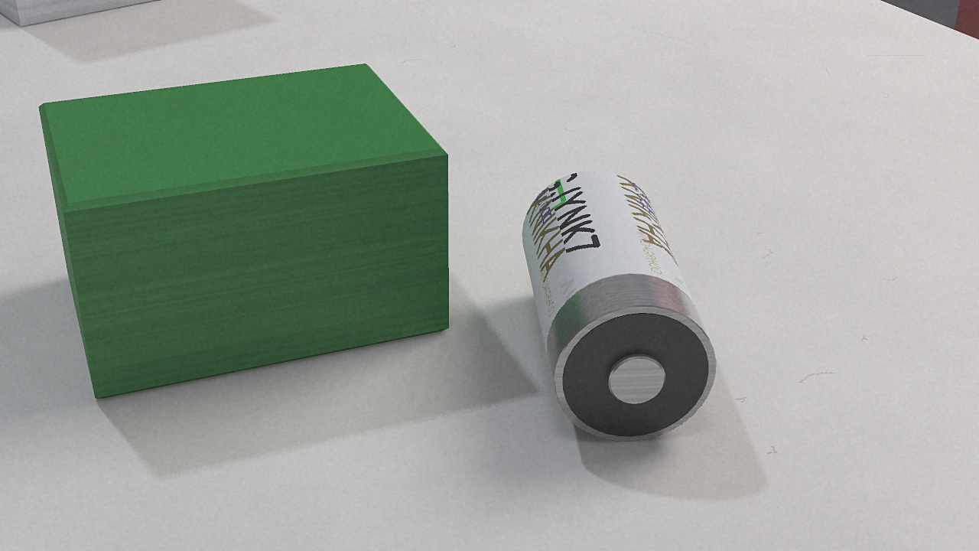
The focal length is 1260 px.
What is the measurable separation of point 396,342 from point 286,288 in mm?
25

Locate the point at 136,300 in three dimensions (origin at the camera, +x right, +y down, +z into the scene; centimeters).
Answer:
(-5.8, 0.4, 20.8)

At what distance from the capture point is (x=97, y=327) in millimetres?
208

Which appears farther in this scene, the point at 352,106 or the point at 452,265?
the point at 452,265

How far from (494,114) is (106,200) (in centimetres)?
14.6

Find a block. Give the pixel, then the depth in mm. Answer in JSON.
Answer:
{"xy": [246, 223], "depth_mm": 209}

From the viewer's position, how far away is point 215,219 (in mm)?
207

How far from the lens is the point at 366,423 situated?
210 millimetres

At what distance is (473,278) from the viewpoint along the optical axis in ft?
0.831

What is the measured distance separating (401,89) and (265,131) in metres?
0.124

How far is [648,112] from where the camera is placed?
0.330 meters

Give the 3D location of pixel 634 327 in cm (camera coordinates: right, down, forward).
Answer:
(2.2, 0.8, 19.6)

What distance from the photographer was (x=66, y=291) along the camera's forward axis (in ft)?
0.811

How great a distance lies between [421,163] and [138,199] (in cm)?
4.7

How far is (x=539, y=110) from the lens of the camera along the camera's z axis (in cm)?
33.1

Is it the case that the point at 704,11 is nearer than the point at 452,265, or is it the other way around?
the point at 452,265

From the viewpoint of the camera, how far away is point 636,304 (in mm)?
194
